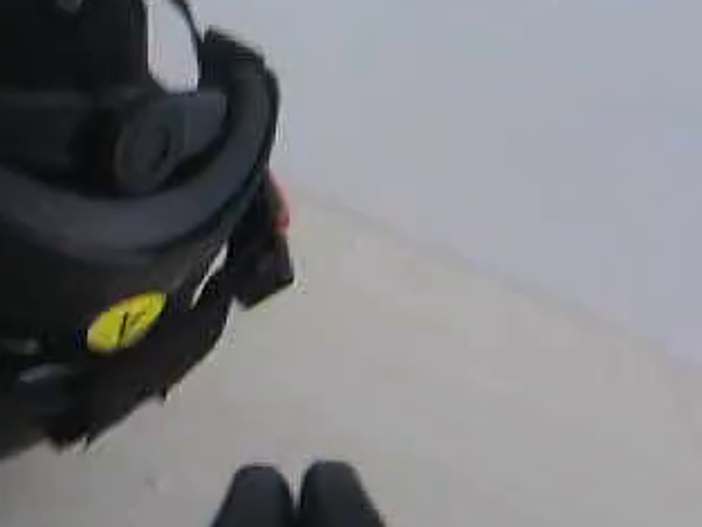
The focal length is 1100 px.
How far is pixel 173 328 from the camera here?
33.8cm

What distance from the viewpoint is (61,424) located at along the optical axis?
0.33 meters

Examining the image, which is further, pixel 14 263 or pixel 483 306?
pixel 483 306

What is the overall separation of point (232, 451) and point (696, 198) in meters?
0.39

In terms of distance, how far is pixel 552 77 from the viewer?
66.5 cm

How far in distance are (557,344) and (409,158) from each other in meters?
0.15

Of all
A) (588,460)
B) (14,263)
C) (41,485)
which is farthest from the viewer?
(588,460)

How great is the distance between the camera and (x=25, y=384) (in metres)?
0.30

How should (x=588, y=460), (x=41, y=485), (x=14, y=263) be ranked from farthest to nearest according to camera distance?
1. (x=588, y=460)
2. (x=41, y=485)
3. (x=14, y=263)

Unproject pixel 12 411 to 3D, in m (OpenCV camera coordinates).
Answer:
(-0.095, 0.042, 0.308)

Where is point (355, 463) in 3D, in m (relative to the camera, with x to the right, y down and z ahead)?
(0.002, 0.085, 0.470)

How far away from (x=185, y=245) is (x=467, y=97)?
39.6 centimetres

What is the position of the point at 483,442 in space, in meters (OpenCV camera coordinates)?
(0.062, 0.085, 0.528)

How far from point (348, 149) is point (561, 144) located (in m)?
0.13

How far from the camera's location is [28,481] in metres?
0.38

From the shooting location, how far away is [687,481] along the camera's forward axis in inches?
23.11

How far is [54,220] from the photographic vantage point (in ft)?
0.90

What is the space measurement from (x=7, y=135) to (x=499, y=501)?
0.990 feet

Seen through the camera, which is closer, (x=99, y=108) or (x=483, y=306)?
(x=99, y=108)

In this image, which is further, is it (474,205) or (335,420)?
(474,205)

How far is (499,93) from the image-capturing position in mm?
671

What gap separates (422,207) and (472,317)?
0.352ft

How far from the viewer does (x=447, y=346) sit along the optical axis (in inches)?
23.31
